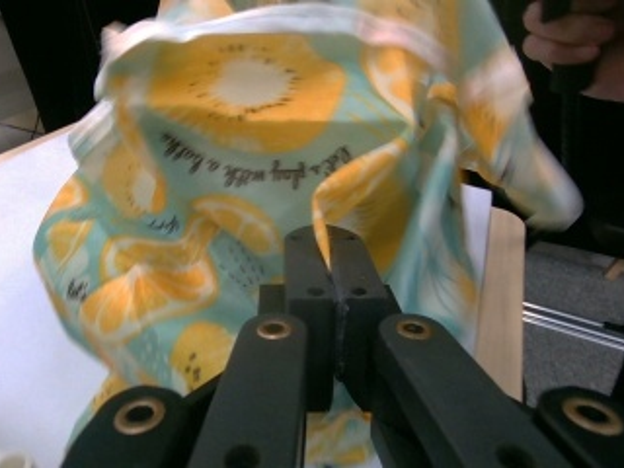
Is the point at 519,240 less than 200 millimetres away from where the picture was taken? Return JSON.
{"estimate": false}
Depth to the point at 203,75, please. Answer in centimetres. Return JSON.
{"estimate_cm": 13.4}
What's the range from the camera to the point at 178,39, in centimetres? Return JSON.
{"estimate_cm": 12.7}
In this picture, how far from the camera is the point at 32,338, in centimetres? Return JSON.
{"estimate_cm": 26.5}
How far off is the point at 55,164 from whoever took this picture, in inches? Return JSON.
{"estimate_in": 17.4}
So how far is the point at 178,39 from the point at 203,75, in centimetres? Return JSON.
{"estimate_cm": 1.3}
